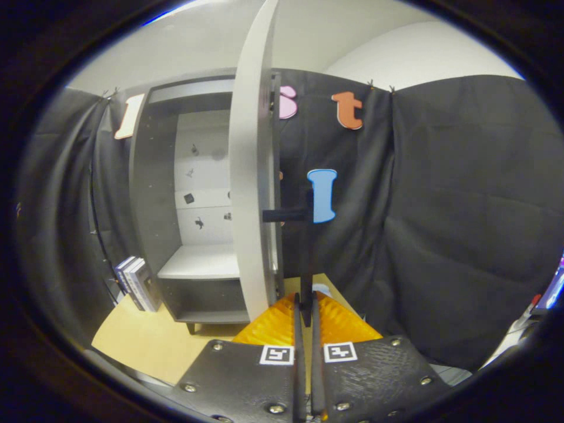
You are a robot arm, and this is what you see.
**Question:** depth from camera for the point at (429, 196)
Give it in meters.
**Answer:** Around 0.639 meters.

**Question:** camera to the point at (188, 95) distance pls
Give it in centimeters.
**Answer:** 37.3 centimeters or so.

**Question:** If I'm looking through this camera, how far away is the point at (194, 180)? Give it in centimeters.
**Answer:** Estimated at 68.8 centimeters.

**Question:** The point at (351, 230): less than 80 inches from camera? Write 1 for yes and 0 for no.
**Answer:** 1

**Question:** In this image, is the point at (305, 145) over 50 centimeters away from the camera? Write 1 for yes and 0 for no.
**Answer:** 1

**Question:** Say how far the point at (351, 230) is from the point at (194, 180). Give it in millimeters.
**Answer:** Roughly 808 millimeters.

